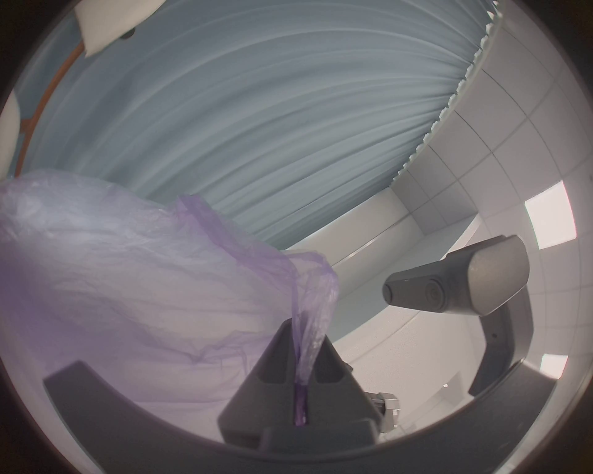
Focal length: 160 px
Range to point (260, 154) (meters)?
0.629 meters from the camera.
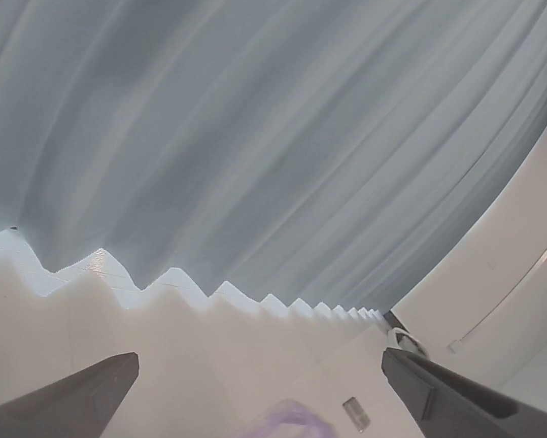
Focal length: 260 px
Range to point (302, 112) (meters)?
0.510 meters from the camera.
